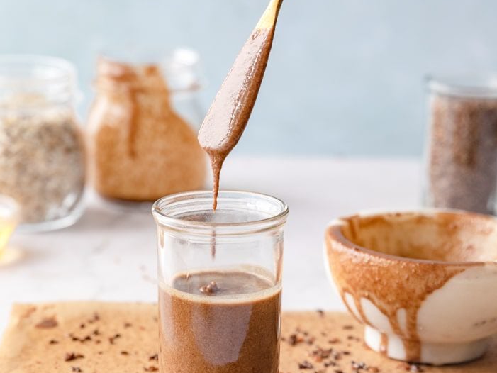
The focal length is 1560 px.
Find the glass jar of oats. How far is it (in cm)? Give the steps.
Pixel: (23, 137)
Edges: (0, 56), (46, 230)
Apparent size = √((46 − 0)² + (230 − 56)²) = 180 px
True size ≈ 11.7 cm
Depth = focal length × true size / apparent size = 1560 × 11.7 / 180 = 101.4 cm
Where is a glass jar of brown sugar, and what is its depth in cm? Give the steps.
Pixel: (147, 128)
Edges: (137, 200), (157, 64)
Apparent size = √((157 − 137)² + (200 − 64)²) = 137 px
True size ≈ 9.3 cm
Depth = focal length × true size / apparent size = 1560 × 9.3 / 137 = 105.9 cm
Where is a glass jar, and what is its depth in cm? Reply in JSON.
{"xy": [219, 306], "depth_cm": 75.7}
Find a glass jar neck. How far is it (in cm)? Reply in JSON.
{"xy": [19, 83], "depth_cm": 103.2}
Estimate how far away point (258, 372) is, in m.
0.767
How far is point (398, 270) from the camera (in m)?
0.813
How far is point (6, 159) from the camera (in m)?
1.010
